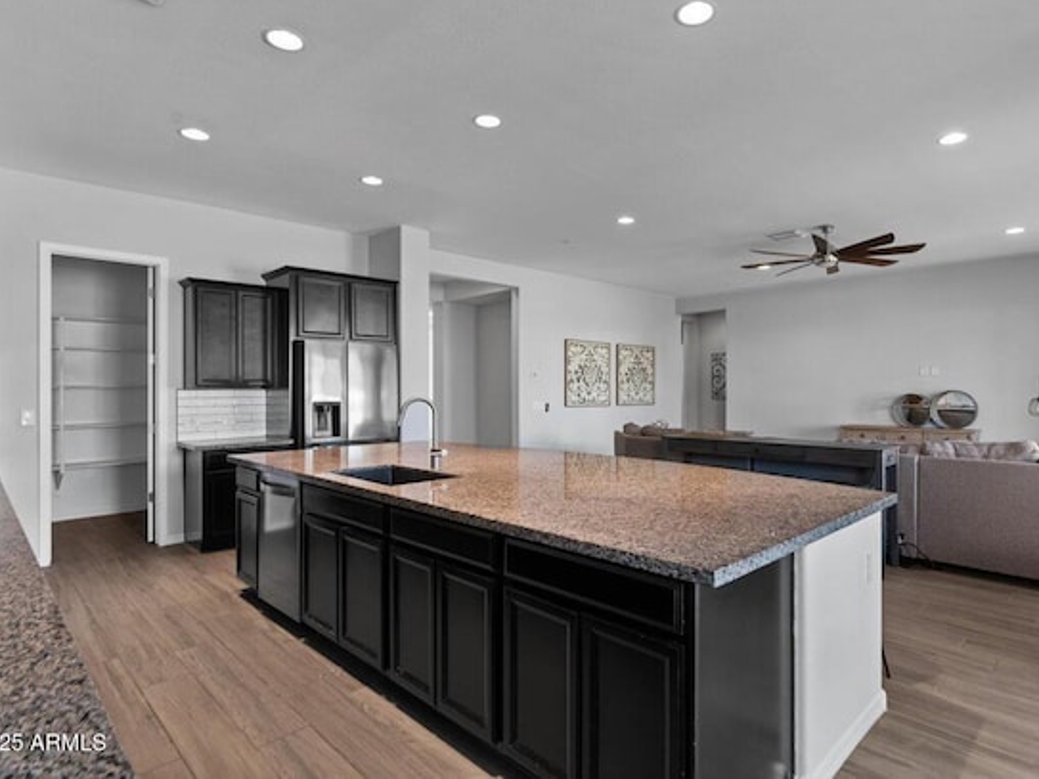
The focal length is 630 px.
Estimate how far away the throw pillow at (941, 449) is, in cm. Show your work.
Opposite edges: (922, 450), (956, 450)
Real span: about 23.5 cm
Span in pixels = 956 - 922 = 34 px
Depth = focal length * real span / span in pixels = 630 * 23.5 / 34 = 435.4 cm
